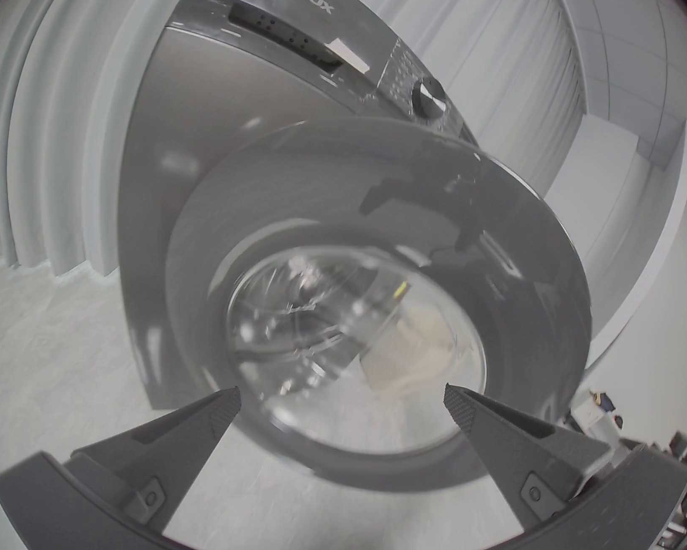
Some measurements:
The point at (145, 373) and the point at (203, 108): which is further from the camera? Answer in a sentence.
Given the point at (145, 373) and the point at (203, 108), the farther one from the lens is the point at (145, 373).
Depth reading at the point at (298, 94)? Give it in m. Tell me briefly.
The point at (298, 94) is at a depth of 0.18 m.
Which of the two, the point at (151, 357) or the point at (384, 81), is further from the camera? Answer in a sentence.
Comparing how far the point at (151, 357) and the point at (384, 81) are from the camera, the farther is the point at (151, 357).
the depth at the point at (164, 372)? Give it in m. Answer in a sentence.
Relative to the camera, the point at (164, 372) sits at a depth of 0.32 m.
How far apart, point to point, are the point at (224, 139) and the point at (145, 373)? Give it in m. Answer in a sentence.
A string stretched from the point at (224, 139) to the point at (145, 373) would measure 0.43 m.
Looking at this photo, what's the depth of the point at (224, 139)? Give it in m. Answer in a sentence.
The point at (224, 139) has a depth from the camera of 0.18 m.
